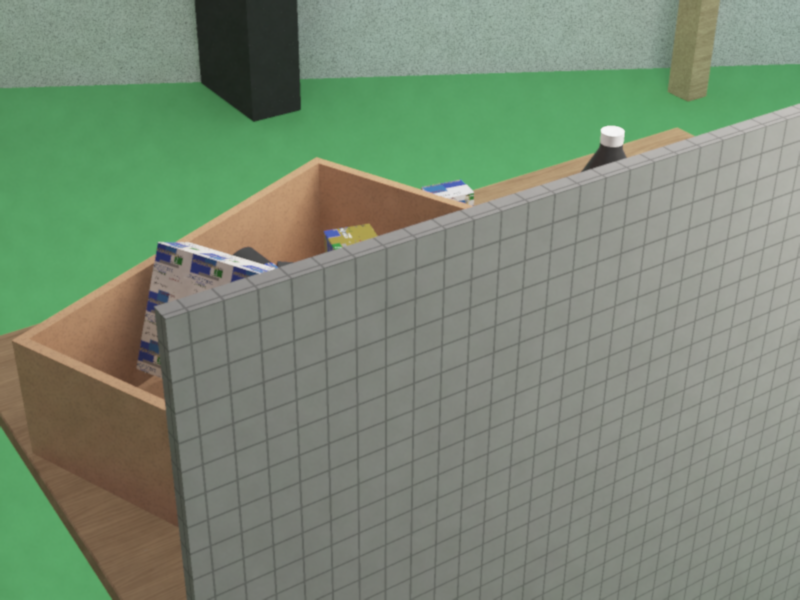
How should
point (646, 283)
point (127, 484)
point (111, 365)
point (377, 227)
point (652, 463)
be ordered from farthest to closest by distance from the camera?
point (377, 227)
point (111, 365)
point (127, 484)
point (652, 463)
point (646, 283)

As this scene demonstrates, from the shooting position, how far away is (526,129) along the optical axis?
4.646m

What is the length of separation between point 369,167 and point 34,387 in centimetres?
291.2

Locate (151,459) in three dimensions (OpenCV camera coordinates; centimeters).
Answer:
(-28.3, 18.2, 146.2)

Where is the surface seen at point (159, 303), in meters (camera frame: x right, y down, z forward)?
(-0.309, 0.004, 1.650)

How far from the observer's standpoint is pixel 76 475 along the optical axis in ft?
5.153

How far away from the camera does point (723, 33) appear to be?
5104 millimetres

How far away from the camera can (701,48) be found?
477.0cm

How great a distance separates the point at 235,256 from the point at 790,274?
0.699m

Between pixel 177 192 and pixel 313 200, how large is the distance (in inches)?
92.49

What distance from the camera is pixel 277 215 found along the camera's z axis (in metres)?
1.876

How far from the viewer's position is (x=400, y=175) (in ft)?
14.187

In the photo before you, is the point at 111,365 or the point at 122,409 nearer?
the point at 122,409

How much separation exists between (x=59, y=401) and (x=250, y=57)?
318.6 cm

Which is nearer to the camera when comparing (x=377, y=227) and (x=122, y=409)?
(x=122, y=409)

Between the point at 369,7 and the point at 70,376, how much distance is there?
3.640 metres

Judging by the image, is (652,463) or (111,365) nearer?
(652,463)

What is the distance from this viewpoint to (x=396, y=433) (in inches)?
45.61

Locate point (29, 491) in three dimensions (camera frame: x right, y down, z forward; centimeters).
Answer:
(-85.0, 43.9, 294.4)

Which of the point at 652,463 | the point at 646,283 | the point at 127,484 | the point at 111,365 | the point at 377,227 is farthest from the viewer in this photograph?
the point at 377,227

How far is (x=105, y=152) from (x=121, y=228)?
564 mm

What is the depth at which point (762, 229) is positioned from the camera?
1.333m

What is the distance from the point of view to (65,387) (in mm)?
1496
